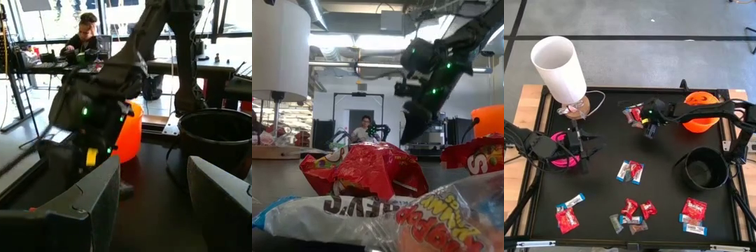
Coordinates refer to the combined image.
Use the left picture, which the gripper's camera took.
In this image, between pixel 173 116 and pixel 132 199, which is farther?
pixel 173 116

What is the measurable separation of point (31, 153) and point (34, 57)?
39.47 inches

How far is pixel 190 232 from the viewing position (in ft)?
1.356

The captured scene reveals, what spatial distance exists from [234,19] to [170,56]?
2295 millimetres

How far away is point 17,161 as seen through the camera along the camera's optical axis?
7.259ft

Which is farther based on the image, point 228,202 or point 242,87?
point 242,87

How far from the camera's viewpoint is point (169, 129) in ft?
2.432

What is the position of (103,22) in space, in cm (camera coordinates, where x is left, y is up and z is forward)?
(32.7, 148.9, 325.2)

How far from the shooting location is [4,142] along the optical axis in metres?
2.561

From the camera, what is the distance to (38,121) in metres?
2.962

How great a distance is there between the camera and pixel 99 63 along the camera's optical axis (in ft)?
6.909

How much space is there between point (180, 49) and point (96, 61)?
5.662ft

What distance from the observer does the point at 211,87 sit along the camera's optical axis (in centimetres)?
99.5

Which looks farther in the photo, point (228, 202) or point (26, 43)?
point (26, 43)

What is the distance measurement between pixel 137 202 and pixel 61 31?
3493 mm

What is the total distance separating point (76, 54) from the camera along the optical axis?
2215mm

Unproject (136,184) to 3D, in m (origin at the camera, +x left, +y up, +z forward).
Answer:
(-0.026, -0.139, 0.539)

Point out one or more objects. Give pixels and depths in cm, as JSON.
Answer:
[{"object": "person", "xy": [84, 31], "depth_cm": 244.6}]
